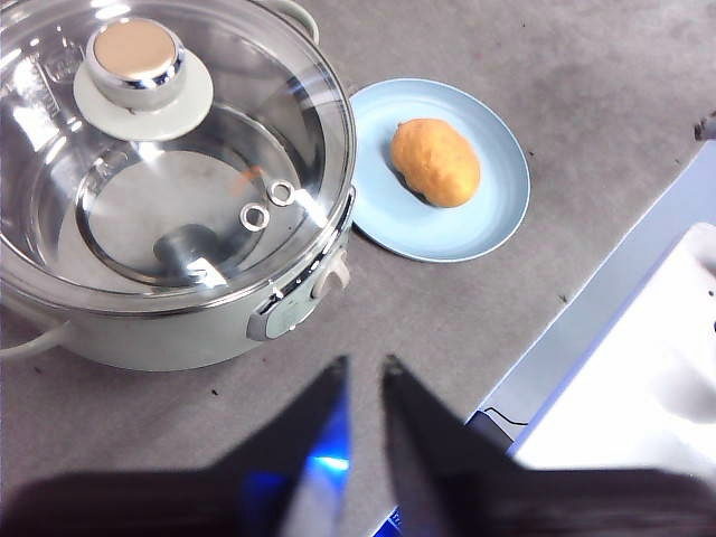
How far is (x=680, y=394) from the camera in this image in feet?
1.514

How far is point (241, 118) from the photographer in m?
0.390

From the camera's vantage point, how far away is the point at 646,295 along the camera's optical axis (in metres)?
0.498

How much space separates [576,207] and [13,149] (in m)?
0.476

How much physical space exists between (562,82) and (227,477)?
62.7 centimetres

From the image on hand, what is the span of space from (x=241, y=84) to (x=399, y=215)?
17.7 centimetres

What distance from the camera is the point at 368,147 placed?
1.606 feet

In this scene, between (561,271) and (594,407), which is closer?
(594,407)

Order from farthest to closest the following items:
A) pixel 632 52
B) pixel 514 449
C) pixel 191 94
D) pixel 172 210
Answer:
pixel 632 52
pixel 514 449
pixel 172 210
pixel 191 94

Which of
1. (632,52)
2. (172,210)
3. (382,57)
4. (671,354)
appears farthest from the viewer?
(632,52)

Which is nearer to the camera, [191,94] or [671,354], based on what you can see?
[191,94]

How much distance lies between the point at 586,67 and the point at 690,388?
0.375 m

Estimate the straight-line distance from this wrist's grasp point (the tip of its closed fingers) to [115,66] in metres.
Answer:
0.209

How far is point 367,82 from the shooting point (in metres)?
0.528

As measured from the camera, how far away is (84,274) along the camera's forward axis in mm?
322

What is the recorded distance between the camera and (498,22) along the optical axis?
23.80 inches

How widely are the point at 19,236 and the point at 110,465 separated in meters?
0.167

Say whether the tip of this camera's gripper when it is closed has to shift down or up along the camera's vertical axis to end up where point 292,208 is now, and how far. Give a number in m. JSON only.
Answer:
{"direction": "up", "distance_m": 0.065}

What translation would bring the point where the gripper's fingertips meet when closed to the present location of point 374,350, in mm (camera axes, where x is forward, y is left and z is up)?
(286, -7, -40)

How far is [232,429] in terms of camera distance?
37.4 centimetres

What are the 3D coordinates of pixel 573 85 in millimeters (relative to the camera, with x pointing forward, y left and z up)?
(586, -237, 211)

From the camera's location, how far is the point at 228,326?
298mm

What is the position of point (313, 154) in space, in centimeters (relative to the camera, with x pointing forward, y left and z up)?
(35.4, 3.7, 8.0)

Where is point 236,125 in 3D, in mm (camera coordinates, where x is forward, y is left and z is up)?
(391, 100, 110)

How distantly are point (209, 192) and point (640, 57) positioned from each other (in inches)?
21.93

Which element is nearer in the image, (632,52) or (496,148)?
(496,148)

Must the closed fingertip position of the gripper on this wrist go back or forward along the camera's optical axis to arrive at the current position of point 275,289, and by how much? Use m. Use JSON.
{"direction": "forward", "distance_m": 0.162}
